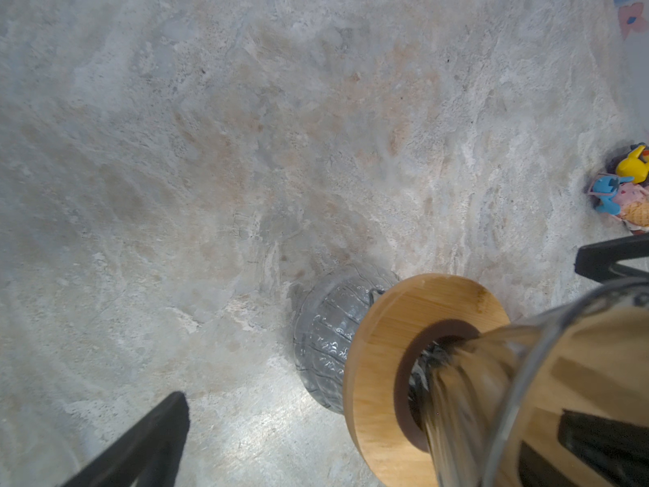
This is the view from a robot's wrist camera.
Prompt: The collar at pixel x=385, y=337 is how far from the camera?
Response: 12.0 centimetres.

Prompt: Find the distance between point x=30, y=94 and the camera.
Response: 16.3 centimetres.

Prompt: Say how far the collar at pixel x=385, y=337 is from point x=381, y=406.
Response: 2.9 centimetres.

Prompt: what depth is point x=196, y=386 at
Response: 19.3 centimetres.

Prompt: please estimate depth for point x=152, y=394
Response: 18.4 centimetres.

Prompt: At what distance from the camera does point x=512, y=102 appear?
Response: 29.6 centimetres.

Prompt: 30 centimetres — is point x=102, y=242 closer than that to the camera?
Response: Yep.

